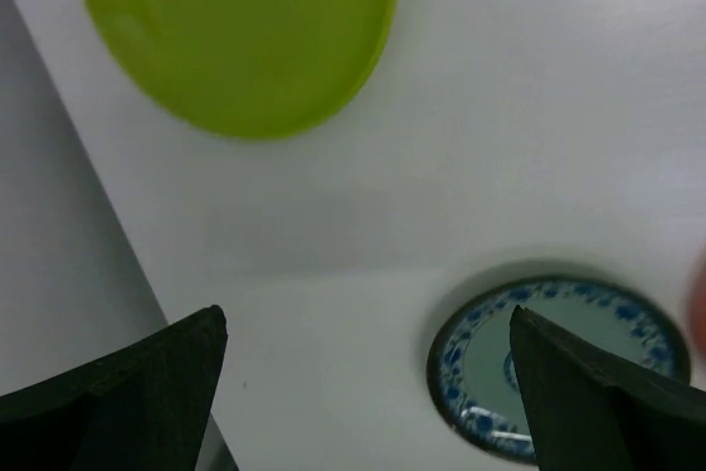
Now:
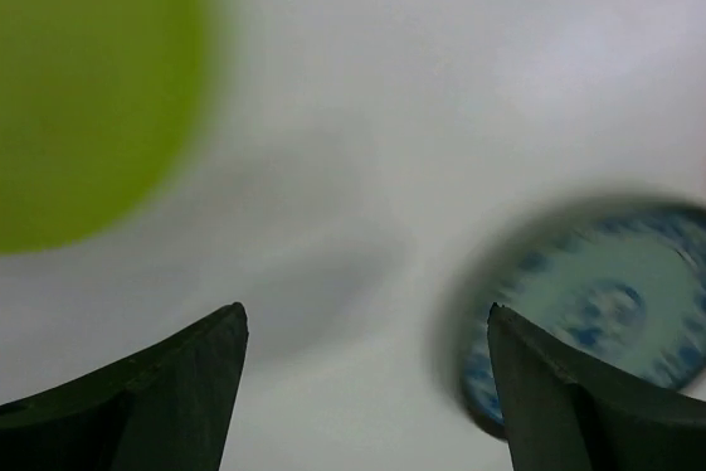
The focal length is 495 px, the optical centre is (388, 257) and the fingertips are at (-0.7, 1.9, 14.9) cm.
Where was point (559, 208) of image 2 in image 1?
[555, 262]
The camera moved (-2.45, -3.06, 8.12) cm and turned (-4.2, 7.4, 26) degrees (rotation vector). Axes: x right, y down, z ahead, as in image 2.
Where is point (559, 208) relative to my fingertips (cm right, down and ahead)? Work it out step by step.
Same point in image 1: (555, 262)
Lens distortion: small
With the camera's turn undone = (555, 262) rotated by (4.2, -7.4, -26) degrees = (467, 169)
Shift in x = 467 − 559 = -92 px
Pixels from centre = 467 − 388 = 79 px
Depth = (focal length × move right − pixels from centre × move ahead) ÷ shift = (495 × (-2.45) − 79 × 8.12) ÷ (-92) = (-1212.75 − 641.48) ÷ (-92) = -1854.23 ÷ (-92) = 20.2 cm
Right of the camera = (x − centre x) × depth ÷ focal length = (559 − 388) × 20.2 ÷ 495 = 7.0 cm
Down from the camera = (y − centre y) × depth ÷ focal length = (208 − 257) × 20.2 ÷ 495 = -2.0 cm
From the fingertips = (right, down, depth) − fingertips = (7.0, -2.0, 20.2) − (-0.7, 1.9, 14.9) = (7.7, -3.9, 5.3) cm
If I closed now, would that point be between the fingertips? no
